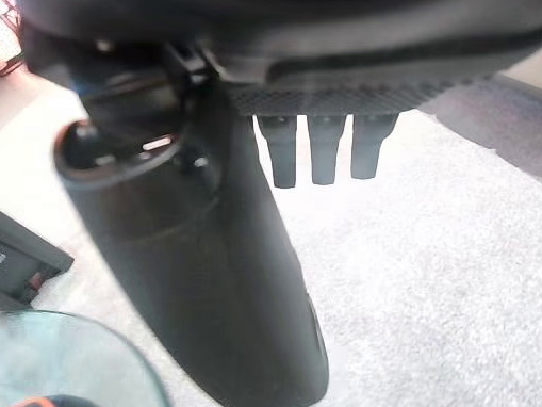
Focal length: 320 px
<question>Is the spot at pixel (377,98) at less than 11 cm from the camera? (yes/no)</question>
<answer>yes</answer>
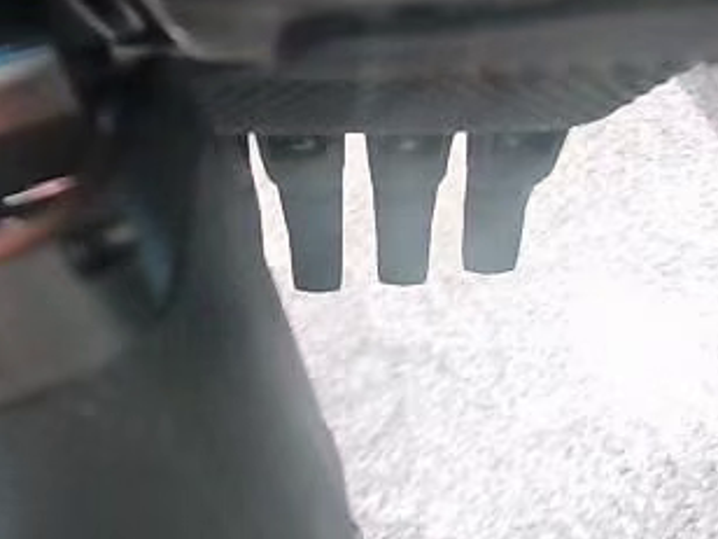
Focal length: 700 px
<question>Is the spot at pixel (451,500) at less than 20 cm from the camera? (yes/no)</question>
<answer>no</answer>
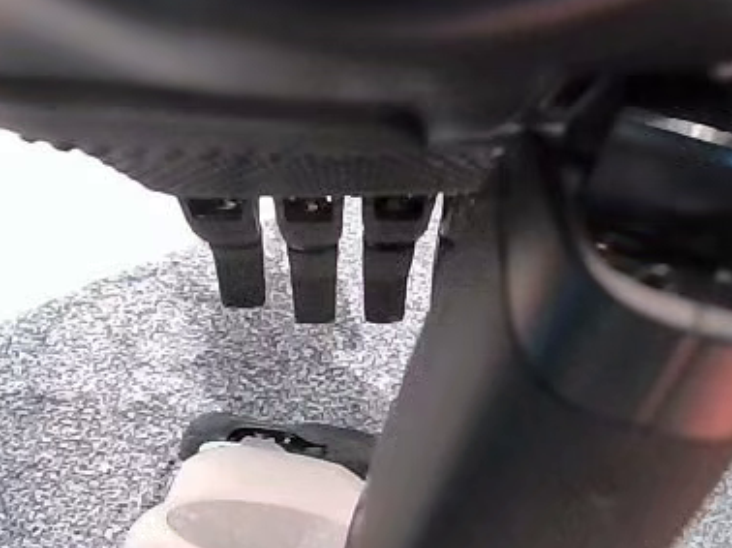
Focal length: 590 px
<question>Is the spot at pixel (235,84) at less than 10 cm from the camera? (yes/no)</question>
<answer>yes</answer>
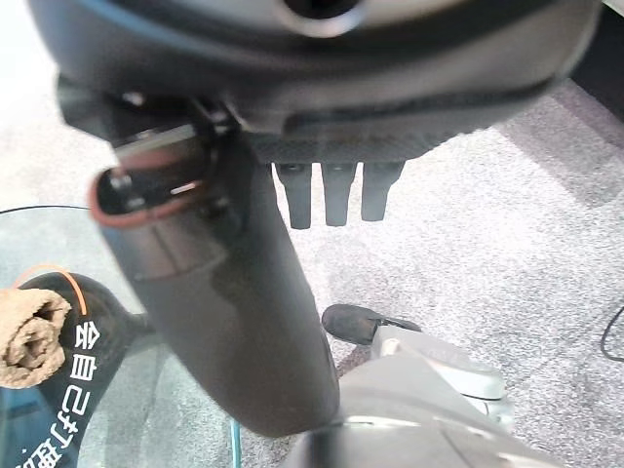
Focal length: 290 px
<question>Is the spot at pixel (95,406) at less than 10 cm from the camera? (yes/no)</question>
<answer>no</answer>
